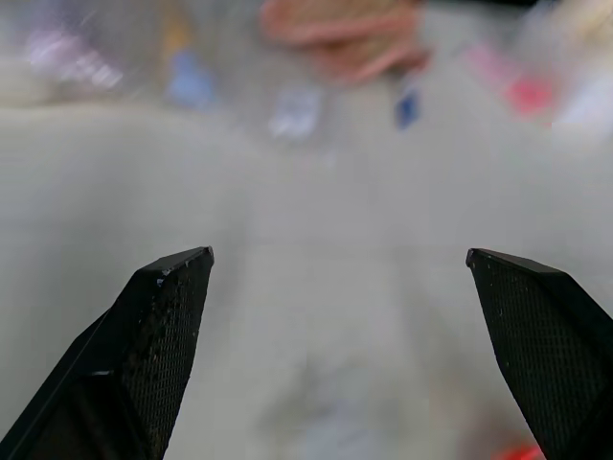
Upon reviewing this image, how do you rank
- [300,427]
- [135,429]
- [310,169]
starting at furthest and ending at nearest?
[310,169]
[300,427]
[135,429]

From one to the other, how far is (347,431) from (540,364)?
0.475ft

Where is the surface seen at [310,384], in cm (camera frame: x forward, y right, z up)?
(20.4, 0.2, -8.3)

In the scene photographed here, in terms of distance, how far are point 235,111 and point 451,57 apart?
238 millimetres

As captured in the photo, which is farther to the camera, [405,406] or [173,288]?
[405,406]

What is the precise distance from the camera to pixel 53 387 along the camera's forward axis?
0.055 metres

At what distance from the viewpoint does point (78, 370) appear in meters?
0.056

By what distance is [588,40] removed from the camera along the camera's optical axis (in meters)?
0.378

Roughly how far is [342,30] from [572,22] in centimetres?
24.6

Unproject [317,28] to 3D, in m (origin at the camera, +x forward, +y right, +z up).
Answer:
(0.380, 0.011, 0.204)

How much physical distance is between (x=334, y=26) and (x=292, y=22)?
0.043m

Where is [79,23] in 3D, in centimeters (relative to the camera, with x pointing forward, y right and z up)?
(29.3, -17.6, 16.2)

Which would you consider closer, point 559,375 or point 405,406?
point 559,375

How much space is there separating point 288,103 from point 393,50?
11.6 centimetres

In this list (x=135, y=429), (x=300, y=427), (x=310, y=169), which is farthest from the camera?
(x=310, y=169)

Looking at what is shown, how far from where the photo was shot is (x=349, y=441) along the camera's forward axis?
0.621ft

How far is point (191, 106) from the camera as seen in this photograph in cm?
32.4

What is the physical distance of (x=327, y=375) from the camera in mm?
208

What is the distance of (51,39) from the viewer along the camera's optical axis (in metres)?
0.291

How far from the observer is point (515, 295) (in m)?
0.081

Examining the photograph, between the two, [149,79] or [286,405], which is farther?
[149,79]

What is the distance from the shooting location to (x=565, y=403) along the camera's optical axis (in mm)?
65

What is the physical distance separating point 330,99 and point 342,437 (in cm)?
26.7
